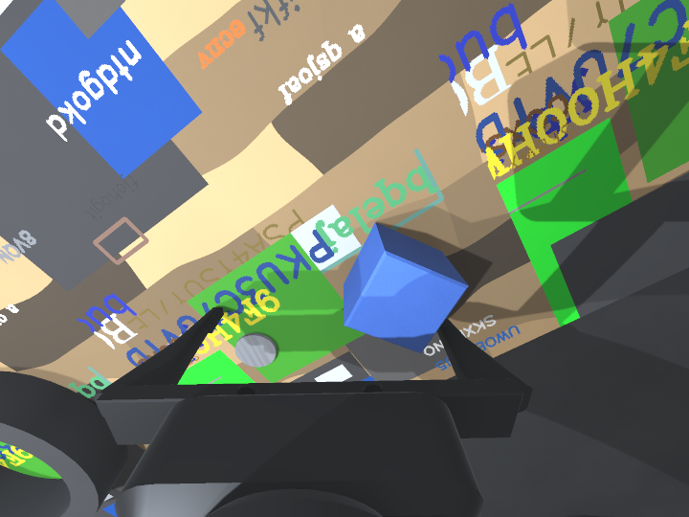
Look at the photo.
Query: distance the surface at (431,122) and the block at (400,289)
Use inches.
Result: 2.4
Query: Estimate the distance between the camera and the block at (400,289). Use inches.
Result: 3.9
Query: Let me know the depth of the coin at (255,349). Use inches.
Result: 5.8
